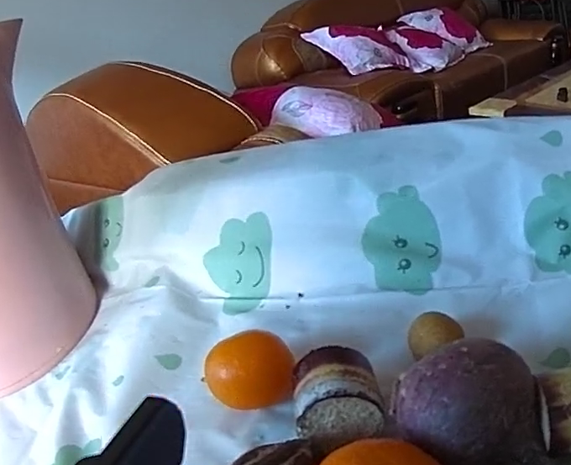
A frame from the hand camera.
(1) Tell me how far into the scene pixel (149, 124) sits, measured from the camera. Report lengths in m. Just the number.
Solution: 1.128
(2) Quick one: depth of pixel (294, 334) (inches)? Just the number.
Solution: 10.5
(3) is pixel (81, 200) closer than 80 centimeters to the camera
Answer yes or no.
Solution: No.
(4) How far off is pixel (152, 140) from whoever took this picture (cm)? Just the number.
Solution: 109.9
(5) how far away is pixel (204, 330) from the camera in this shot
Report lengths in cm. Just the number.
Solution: 28.5
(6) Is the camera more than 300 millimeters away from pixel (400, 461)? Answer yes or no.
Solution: No.
